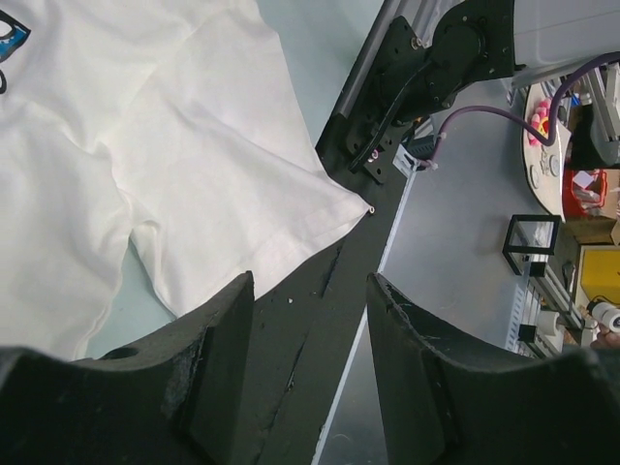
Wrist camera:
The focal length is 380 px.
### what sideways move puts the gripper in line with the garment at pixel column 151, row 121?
Left 0.105 m

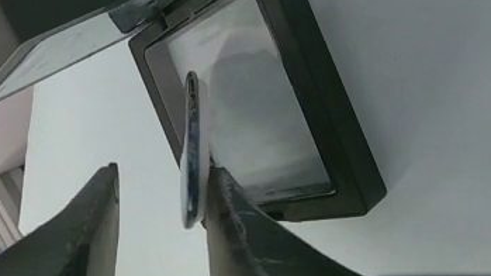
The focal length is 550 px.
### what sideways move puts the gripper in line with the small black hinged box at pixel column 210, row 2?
Right 0.013 m

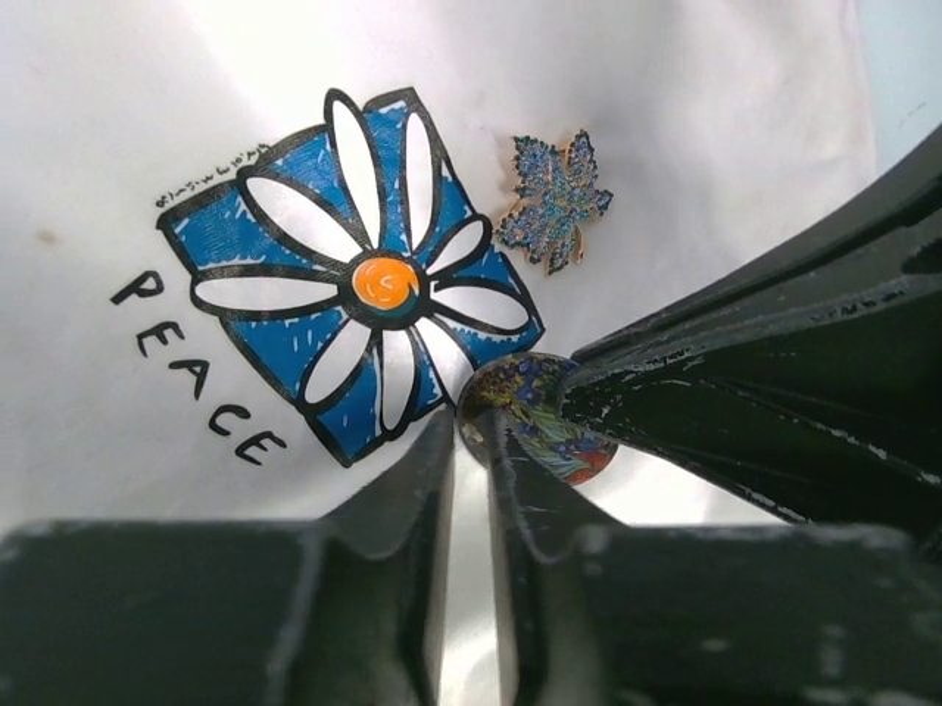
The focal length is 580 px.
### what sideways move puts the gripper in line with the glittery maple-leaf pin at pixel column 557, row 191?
Right 0.025 m

